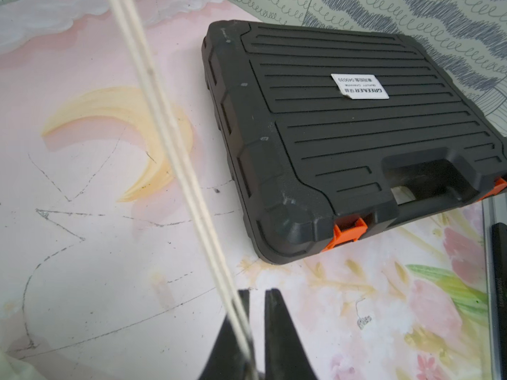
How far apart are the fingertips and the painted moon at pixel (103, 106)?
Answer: It's 0.289 m.
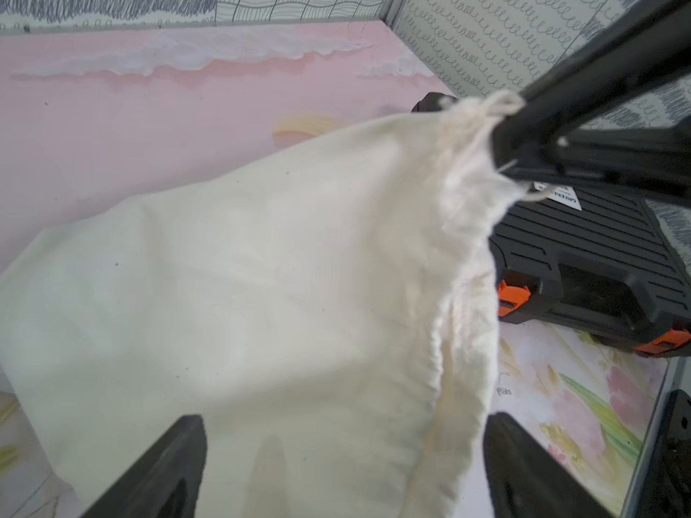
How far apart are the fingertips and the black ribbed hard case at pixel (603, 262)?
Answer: It's 0.421 m.
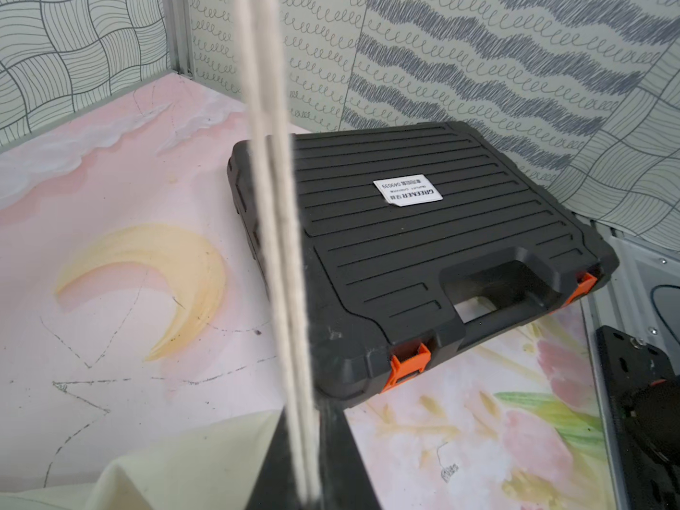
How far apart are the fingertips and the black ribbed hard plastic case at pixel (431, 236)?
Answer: It's 0.253 m.
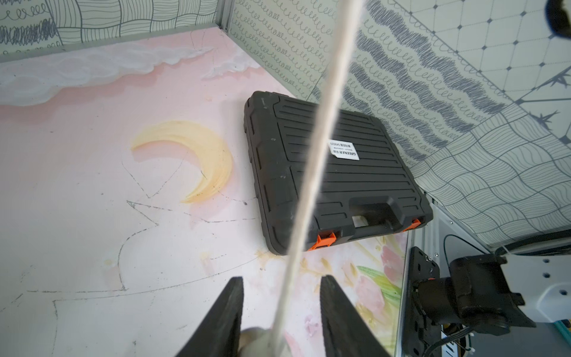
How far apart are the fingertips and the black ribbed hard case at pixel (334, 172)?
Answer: It's 0.275 m.
